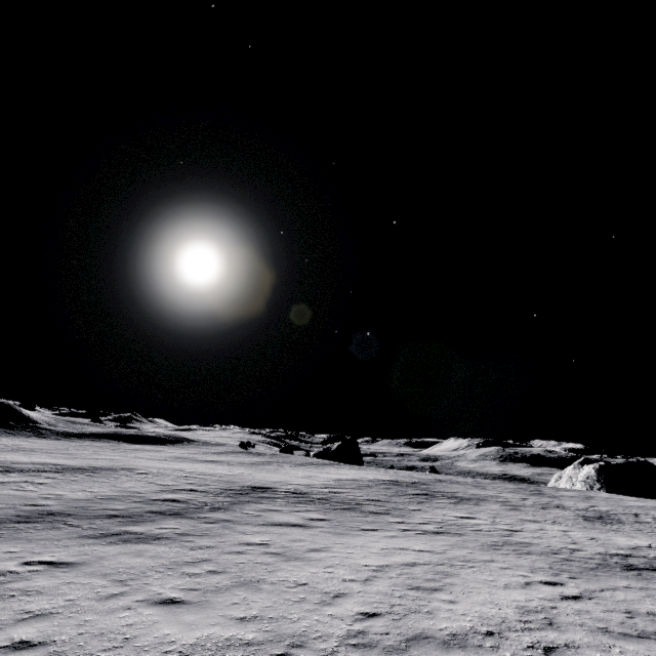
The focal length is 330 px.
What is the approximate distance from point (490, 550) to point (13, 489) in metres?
22.7

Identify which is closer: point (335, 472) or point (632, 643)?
point (632, 643)

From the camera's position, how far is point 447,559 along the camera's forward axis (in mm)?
11148

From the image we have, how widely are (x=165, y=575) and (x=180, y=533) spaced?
4201 millimetres

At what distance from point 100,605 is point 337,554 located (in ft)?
22.3

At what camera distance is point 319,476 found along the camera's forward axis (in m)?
35.8

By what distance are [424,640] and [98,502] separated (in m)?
16.1

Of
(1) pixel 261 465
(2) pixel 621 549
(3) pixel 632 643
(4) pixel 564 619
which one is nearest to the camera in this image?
(3) pixel 632 643

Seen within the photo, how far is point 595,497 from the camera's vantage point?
36438 mm

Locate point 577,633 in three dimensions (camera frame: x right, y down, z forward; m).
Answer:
(5.05, 6.19, 6.64)

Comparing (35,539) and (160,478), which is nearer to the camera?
(35,539)

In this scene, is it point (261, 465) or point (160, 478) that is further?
point (261, 465)

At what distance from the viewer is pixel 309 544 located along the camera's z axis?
11.6m

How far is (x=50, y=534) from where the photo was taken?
10.6 m

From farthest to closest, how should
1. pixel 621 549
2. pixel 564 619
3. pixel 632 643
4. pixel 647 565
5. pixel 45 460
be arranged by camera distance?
pixel 45 460
pixel 621 549
pixel 647 565
pixel 564 619
pixel 632 643

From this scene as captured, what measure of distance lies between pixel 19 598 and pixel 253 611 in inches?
182

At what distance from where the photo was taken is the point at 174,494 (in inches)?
750

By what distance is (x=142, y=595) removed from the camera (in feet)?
22.9

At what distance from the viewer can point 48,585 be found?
712cm

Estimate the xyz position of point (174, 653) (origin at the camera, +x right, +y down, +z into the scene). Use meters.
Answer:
(-2.38, 5.05, 5.09)

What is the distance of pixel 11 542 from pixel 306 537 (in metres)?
9.15

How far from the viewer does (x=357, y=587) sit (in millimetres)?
8141

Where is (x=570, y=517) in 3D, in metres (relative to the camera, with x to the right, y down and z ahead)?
(17.34, 13.53, 23.47)
